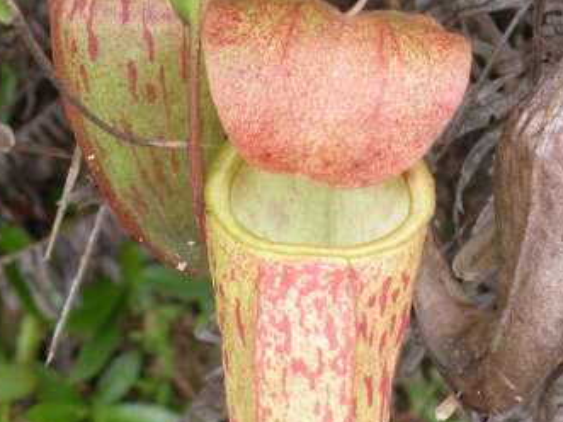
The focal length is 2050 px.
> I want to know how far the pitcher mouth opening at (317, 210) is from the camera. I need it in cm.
34.2 cm from the camera.
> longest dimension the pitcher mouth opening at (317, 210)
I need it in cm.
Around 3.6 cm long.
